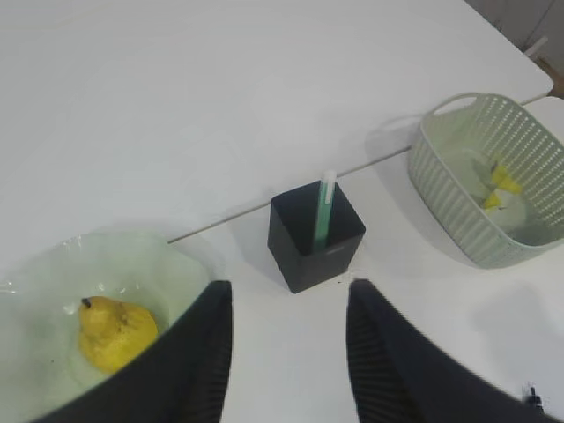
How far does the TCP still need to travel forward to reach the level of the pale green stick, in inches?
I'd say 12.0 in.

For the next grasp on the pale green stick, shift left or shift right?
right

